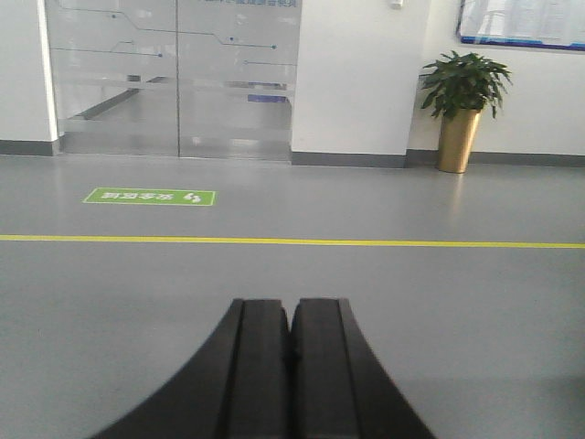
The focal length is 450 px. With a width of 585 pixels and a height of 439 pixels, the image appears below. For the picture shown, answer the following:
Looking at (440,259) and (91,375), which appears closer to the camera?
(91,375)

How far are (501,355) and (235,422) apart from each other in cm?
164.0

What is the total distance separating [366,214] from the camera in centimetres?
258.9

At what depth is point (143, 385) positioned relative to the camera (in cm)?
127.1

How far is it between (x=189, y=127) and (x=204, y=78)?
373mm

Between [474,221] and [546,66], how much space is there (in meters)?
1.752

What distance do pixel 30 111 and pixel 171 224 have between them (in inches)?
63.89

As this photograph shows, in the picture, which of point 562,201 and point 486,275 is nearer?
point 486,275

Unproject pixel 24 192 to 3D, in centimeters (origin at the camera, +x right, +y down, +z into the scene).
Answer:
(-149.3, -5.0, 259.5)

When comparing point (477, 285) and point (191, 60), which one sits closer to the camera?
point (477, 285)

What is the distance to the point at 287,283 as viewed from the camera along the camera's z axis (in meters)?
1.825

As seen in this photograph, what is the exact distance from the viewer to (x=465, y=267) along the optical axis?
2.068m

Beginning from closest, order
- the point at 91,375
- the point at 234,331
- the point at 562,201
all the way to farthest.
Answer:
the point at 234,331
the point at 91,375
the point at 562,201

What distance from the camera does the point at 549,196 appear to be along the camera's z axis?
308.6cm

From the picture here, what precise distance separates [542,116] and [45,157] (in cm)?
379.9

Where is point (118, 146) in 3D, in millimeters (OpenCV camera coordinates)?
(-1239, -402, 3354)

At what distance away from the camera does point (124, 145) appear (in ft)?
11.006

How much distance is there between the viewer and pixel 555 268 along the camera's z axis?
2107 millimetres

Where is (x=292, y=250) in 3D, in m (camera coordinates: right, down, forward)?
(0.027, 0.228, 2.108)

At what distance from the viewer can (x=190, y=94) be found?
3.274m

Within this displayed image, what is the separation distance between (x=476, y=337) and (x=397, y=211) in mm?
1164

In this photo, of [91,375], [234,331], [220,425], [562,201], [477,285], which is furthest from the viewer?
[562,201]

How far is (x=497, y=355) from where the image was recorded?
4.913ft
